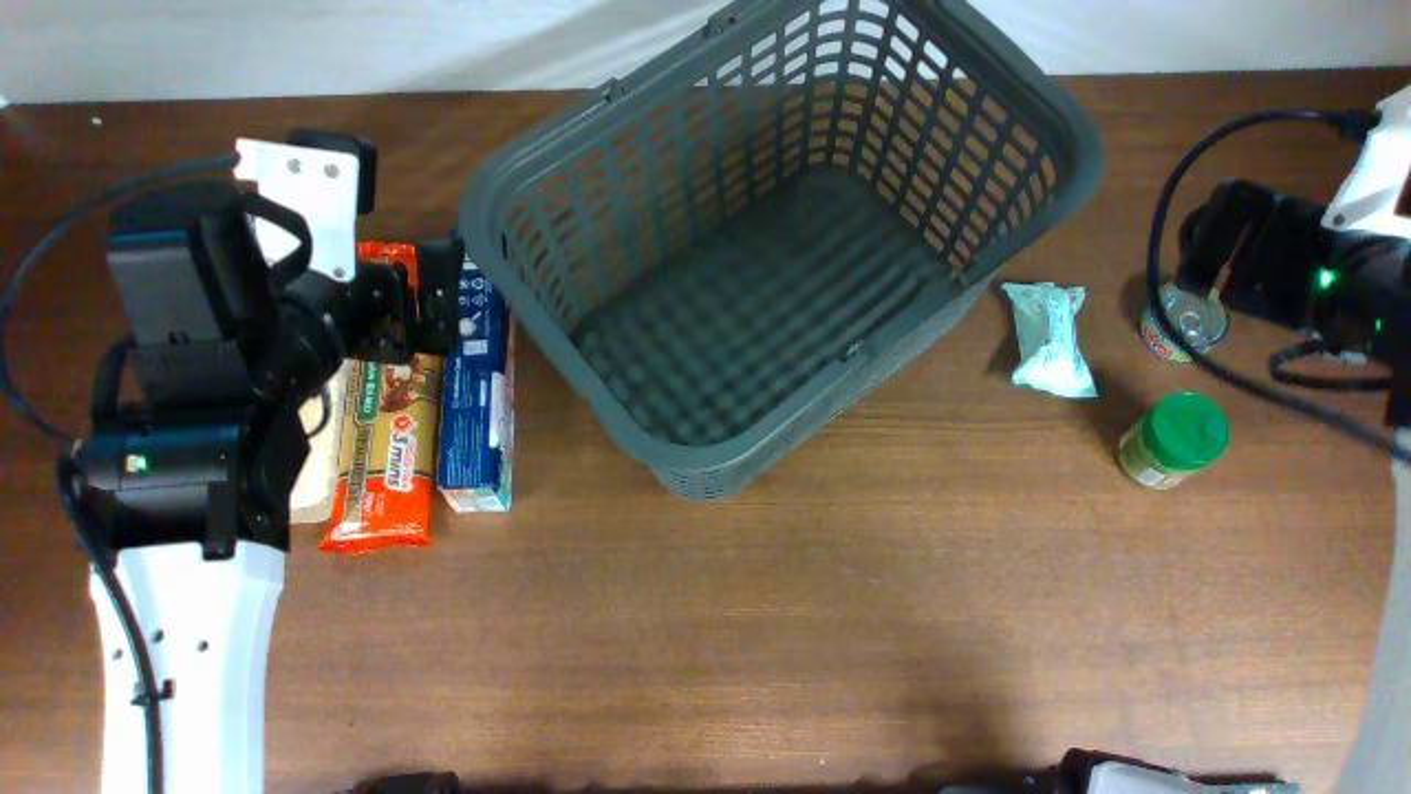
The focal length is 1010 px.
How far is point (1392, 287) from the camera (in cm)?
41.7
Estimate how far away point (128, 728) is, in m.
0.396
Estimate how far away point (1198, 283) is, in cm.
57.9
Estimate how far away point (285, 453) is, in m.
0.461
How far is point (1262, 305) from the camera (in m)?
0.553
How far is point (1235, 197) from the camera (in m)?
0.557
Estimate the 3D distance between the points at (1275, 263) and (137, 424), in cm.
57.1
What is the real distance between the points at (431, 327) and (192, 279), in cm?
17.5
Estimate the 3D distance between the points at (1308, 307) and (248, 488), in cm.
52.4
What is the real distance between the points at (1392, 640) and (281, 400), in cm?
48.8
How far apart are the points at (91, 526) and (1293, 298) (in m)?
0.591
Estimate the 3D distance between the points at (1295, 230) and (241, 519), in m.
0.543
